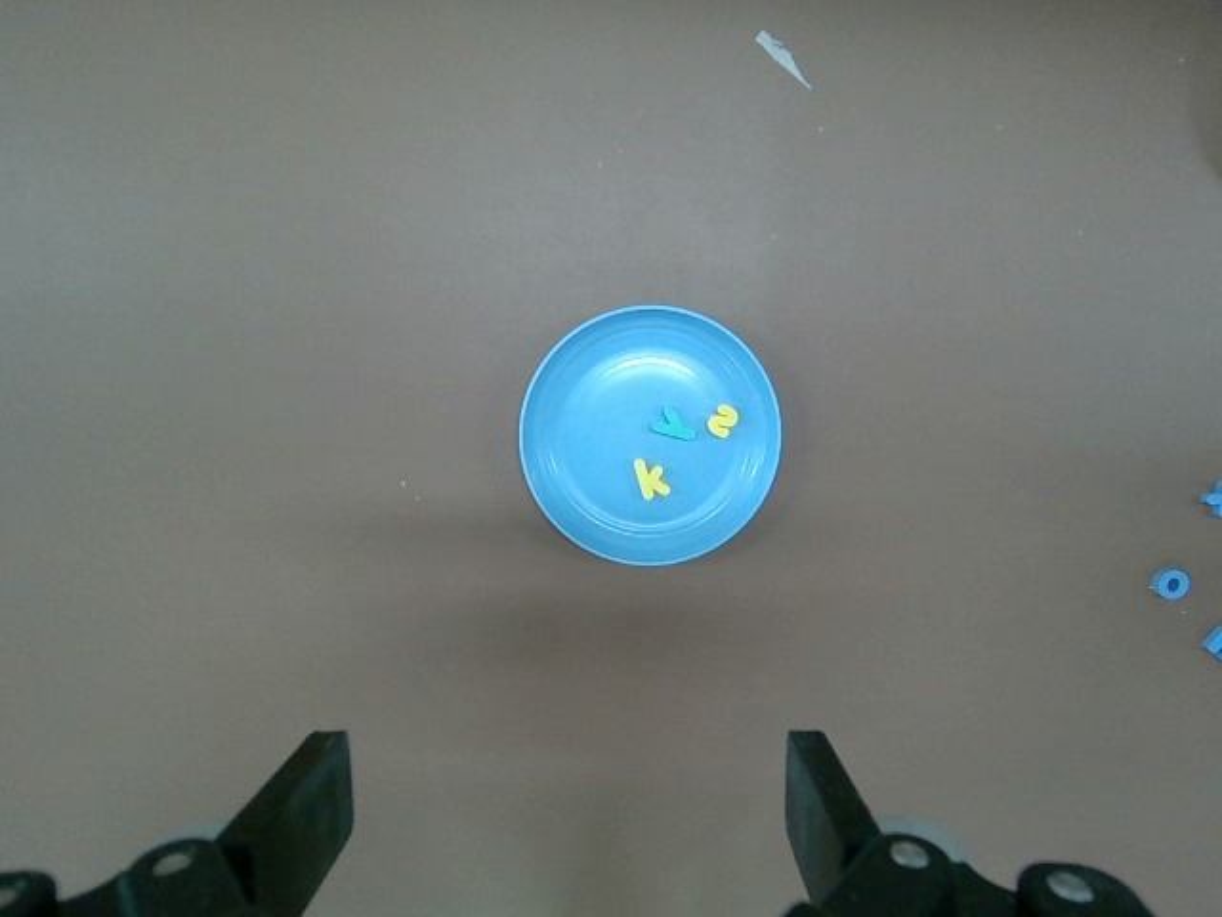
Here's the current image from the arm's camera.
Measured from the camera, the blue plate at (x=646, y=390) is 57.2 centimetres away.
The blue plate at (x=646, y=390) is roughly 19.6 centimetres across.
